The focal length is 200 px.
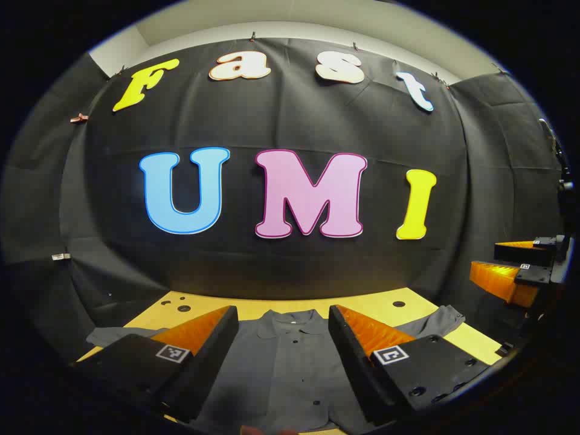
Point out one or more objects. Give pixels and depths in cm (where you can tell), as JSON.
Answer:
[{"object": "pale yellow wooden tabletop", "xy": [376, 302], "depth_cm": 63.6}, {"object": "white ceiling", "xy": [322, 18]}, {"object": "dark grey button-front shirt", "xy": [292, 362], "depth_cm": 35.4}]

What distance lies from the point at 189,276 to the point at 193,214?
0.293 metres

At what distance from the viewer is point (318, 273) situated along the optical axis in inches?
26.48

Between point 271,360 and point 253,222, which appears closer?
point 271,360

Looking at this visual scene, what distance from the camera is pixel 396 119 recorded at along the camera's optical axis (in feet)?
1.891

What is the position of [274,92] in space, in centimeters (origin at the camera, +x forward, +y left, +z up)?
(53.8, 4.9, 49.1)

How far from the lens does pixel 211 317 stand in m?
0.120

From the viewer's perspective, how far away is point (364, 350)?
7.3 cm

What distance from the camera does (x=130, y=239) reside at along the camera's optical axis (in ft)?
1.895

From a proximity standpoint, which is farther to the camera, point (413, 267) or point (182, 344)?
point (413, 267)

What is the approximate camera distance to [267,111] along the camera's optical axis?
1.805ft

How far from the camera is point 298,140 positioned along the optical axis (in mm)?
575

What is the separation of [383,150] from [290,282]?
0.640 metres

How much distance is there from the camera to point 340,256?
2.163 ft

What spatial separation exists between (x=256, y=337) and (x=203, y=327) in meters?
0.485

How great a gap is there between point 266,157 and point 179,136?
0.320 metres

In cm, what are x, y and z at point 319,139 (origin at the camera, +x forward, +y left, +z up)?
(58.0, -9.8, 28.7)
